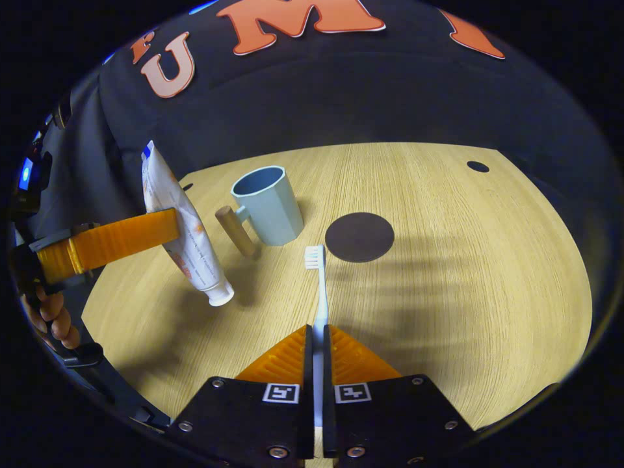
1. What's the z-distance of the point at (403,298) from the camera? Tell me briefly.
The scene depth at the point at (403,298) is 184 mm.
2. What's the z-distance of the point at (203,349) from the camera? Tell me briefly.
The scene depth at the point at (203,349) is 183 mm.
3. What's the z-distance of the point at (455,262) from the camera? Tell me briefly.
The scene depth at the point at (455,262) is 193 mm.
4. What's the z-distance of the point at (242,273) from the camera? Tell me briefly.
The scene depth at the point at (242,273) is 257 mm.
5. What's the z-distance of the point at (285,159) from the camera? Tell me briefly.
The scene depth at the point at (285,159) is 510 mm.
6. What's the z-distance of the point at (266,232) from the camera? Tell me briefly.
The scene depth at the point at (266,232) is 264 mm.
7. Estimate the distance that separates the point at (266,232) and the point at (403,298). Reply in plain English.
Straight-line distance, the point at (266,232) to the point at (403,298): 185 mm.
8. what's the real distance the point at (455,262) to the point at (203,349)
Answer in a sentence.
Taking depth into account, the point at (455,262) and the point at (203,349) are 314 mm apart.
